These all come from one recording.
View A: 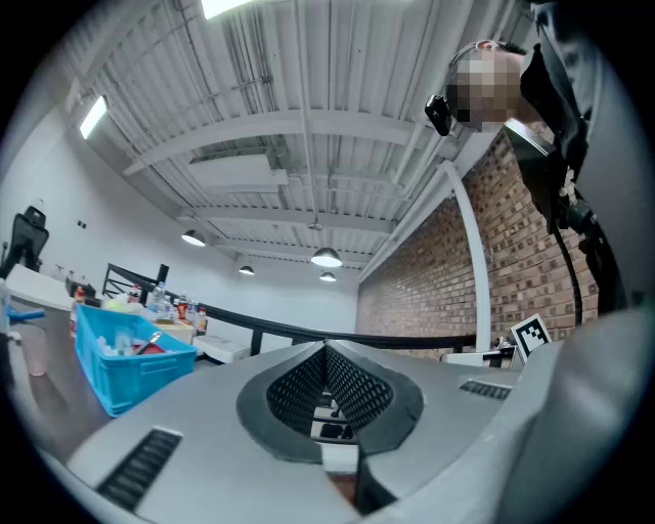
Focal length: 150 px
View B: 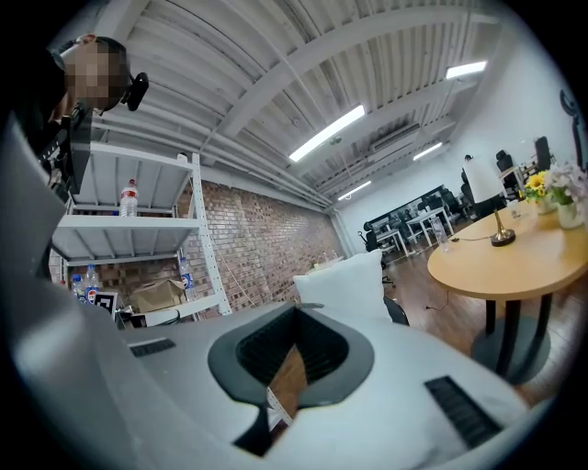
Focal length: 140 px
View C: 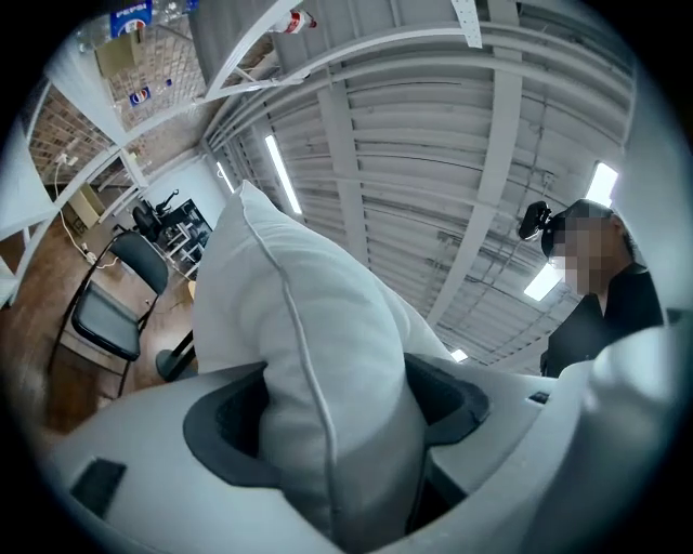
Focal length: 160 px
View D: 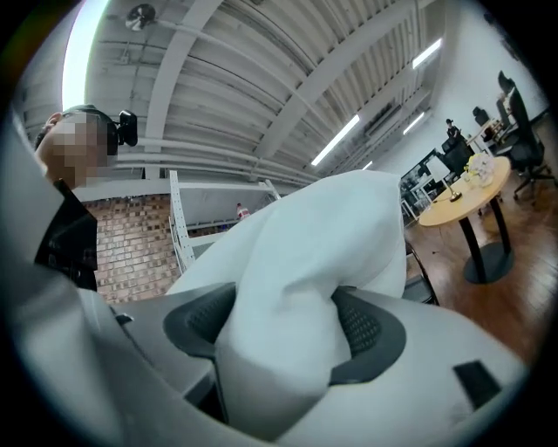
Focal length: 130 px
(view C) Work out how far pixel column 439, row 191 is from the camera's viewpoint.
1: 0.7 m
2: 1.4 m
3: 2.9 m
2: 1.4 m
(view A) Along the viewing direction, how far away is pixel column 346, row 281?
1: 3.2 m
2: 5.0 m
2: 5.0 m
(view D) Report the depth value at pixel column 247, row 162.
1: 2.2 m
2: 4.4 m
1: 2.2 m
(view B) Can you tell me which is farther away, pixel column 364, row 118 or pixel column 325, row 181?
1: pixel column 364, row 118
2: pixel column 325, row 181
2: pixel column 325, row 181
